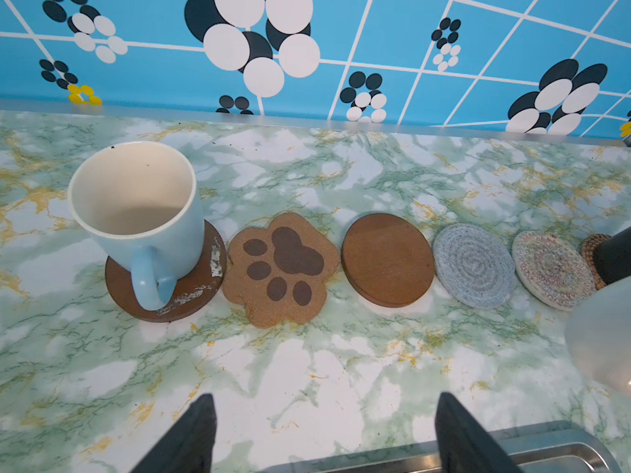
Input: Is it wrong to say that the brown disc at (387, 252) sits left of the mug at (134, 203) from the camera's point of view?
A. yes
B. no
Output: A. yes
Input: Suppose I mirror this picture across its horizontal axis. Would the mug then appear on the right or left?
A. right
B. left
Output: B. left
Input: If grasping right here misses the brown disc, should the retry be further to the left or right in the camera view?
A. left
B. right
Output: B. right
